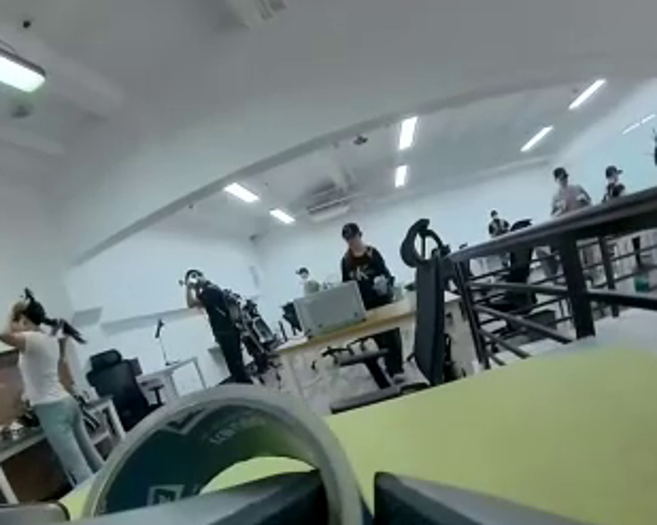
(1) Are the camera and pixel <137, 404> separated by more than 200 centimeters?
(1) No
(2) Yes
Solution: (2) Yes
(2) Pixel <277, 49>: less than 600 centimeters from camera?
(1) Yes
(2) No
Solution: (1) Yes
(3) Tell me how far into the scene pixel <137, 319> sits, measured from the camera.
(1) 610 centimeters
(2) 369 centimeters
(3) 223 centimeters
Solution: (2) 369 centimeters
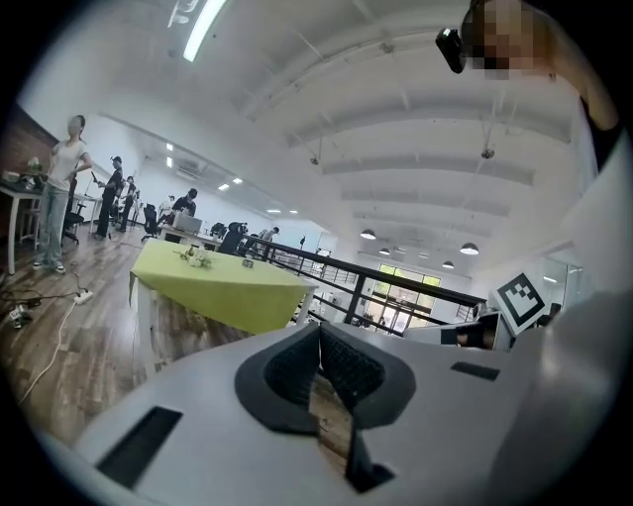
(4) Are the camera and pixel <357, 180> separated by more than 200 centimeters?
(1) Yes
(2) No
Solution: (1) Yes
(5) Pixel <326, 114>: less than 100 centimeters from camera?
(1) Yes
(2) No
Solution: (2) No
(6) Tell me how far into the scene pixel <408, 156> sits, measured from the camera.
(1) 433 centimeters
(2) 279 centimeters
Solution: (2) 279 centimeters
